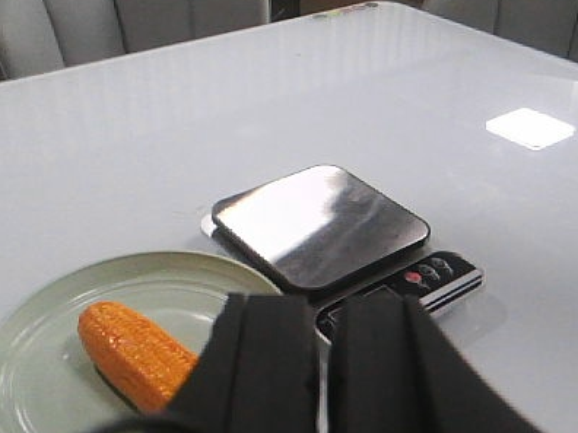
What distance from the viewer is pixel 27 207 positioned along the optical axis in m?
0.667

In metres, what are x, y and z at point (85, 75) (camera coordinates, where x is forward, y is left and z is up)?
(0.932, 0.262, 0.183)

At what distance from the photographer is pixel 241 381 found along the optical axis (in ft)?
0.298

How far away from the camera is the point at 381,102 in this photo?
33.92 inches

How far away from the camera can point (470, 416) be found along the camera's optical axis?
3.06 inches

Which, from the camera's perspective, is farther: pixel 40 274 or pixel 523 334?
pixel 40 274

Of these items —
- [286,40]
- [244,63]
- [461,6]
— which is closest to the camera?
[244,63]

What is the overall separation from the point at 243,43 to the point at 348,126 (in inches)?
12.06

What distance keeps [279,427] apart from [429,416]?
0.017 metres

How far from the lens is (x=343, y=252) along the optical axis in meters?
0.538

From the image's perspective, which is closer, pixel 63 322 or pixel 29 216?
pixel 63 322

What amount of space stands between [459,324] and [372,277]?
0.234 ft

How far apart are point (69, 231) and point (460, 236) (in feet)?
1.115

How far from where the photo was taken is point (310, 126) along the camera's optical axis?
80.8 centimetres

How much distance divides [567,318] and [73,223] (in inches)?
16.49

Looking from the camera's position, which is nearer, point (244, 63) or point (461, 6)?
point (244, 63)

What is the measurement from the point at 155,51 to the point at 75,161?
0.317 meters

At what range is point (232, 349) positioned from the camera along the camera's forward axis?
3.82 inches

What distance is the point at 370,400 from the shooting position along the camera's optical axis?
89 millimetres

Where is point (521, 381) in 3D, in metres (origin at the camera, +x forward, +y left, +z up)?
(0.479, -0.156, -0.110)

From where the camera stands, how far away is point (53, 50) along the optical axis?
1.202 meters

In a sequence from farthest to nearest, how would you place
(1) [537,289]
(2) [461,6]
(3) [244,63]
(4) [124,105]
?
(2) [461,6], (3) [244,63], (4) [124,105], (1) [537,289]

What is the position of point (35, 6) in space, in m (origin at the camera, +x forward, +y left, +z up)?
(1.169, 0.408, 0.340)
